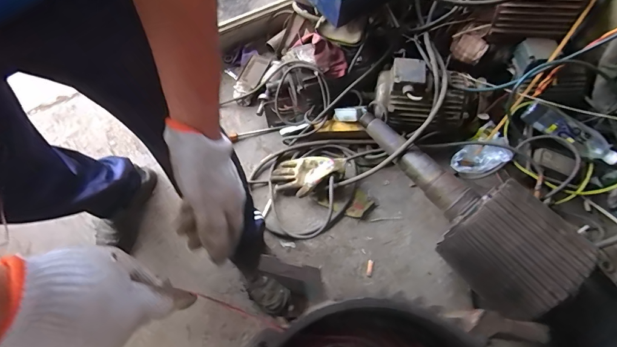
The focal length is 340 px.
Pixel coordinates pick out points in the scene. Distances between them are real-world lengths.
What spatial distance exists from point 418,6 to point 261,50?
20.35 inches

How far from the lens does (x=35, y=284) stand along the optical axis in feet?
0.813

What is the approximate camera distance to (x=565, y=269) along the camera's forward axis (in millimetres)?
628

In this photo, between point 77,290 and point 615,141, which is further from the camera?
point 615,141

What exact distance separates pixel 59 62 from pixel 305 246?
661 millimetres

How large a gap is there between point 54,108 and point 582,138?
1.543m

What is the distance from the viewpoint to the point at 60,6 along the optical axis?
0.394 metres

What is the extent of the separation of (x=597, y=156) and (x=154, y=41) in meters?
1.029

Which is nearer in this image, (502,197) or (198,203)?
(198,203)

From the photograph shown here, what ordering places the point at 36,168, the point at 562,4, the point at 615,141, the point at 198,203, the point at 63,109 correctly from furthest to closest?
1. the point at 63,109
2. the point at 615,141
3. the point at 562,4
4. the point at 36,168
5. the point at 198,203

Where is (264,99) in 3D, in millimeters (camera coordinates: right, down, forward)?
(-137, -231, 1062)

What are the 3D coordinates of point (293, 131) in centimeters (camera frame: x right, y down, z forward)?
(-4.4, -12.5, 101.2)

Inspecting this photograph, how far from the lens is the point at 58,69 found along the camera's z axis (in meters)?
0.440

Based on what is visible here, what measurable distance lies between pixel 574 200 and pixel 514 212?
37.8 cm

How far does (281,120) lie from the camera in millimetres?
1008

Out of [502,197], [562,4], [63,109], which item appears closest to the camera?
[502,197]

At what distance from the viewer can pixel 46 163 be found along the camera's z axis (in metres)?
0.608

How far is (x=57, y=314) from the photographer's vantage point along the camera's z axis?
0.252 m

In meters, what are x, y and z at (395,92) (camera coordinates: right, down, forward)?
(0.232, -0.216, 0.910)

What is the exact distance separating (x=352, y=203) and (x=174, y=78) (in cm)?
69.8

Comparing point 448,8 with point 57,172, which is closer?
point 57,172

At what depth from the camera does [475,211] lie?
0.706 m

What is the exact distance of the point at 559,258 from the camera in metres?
0.637
